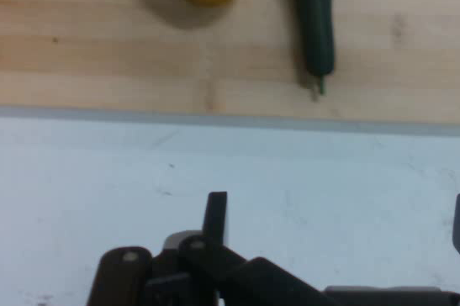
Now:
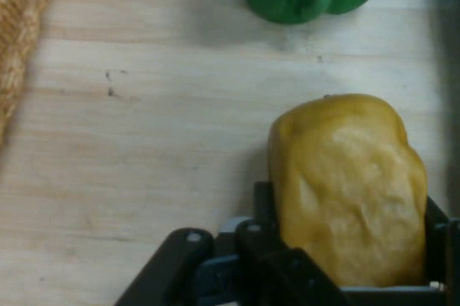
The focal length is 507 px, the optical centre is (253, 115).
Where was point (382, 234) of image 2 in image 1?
out of view
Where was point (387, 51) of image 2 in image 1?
out of view
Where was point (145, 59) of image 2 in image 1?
out of view
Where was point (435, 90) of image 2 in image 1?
out of view
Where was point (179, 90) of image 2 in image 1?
out of view
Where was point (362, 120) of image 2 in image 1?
out of view
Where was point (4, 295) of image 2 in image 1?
out of view
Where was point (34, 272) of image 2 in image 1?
out of view
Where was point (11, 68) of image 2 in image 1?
out of view
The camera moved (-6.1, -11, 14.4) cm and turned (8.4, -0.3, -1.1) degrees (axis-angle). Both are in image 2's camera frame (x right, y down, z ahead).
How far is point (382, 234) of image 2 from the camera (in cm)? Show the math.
In image 1: out of view, so can't triangulate
Estimated depth: about 14.3 cm
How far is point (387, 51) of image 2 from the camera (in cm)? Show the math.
In image 1: out of view, so can't triangulate
Estimated depth: about 22.3 cm
